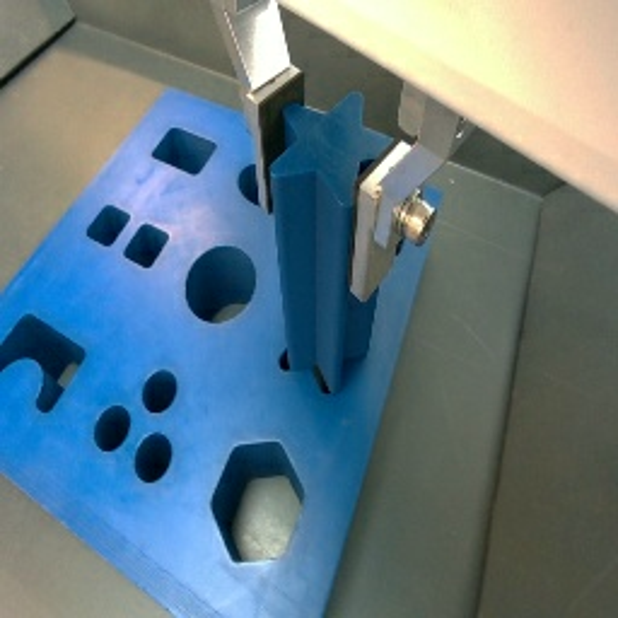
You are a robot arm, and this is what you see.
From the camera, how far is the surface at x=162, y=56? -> 41.5 centimetres
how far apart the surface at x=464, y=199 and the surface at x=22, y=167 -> 39.4 centimetres
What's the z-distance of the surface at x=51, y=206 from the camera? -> 32.2 centimetres
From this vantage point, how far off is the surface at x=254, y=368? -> 20.0 centimetres
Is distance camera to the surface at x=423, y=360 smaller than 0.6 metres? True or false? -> true
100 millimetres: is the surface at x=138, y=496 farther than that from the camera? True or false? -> true
